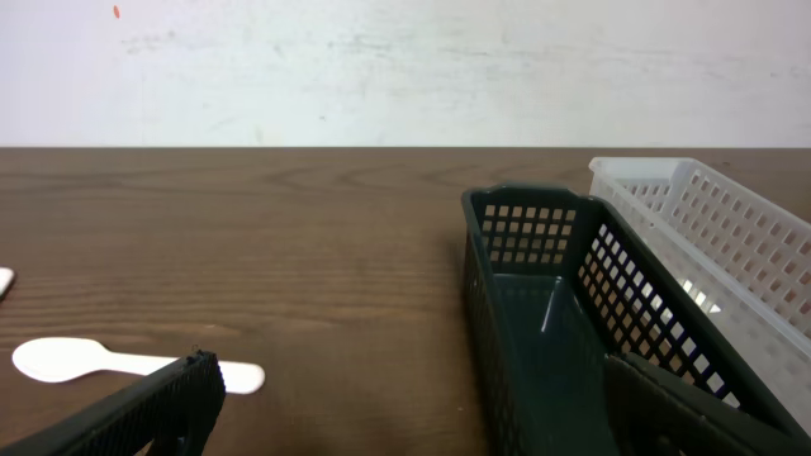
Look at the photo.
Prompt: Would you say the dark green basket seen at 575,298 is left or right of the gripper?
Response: right

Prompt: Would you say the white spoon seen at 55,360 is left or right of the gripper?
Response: left

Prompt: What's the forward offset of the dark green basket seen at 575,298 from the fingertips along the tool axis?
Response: 23.1 centimeters more.

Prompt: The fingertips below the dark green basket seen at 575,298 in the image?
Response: Yes.

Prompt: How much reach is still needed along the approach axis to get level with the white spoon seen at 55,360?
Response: 13.4 centimeters along the approach axis.

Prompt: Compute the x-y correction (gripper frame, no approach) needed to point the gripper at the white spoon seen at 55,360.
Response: The in-plane displacement from the gripper axis to the white spoon seen at 55,360 amounts to 23.5 centimeters to the left and 12.6 centimeters down.

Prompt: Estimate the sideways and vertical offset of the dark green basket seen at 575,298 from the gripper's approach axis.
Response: It's 15.0 centimeters to the right and 14.4 centimeters down in the gripper's frame.

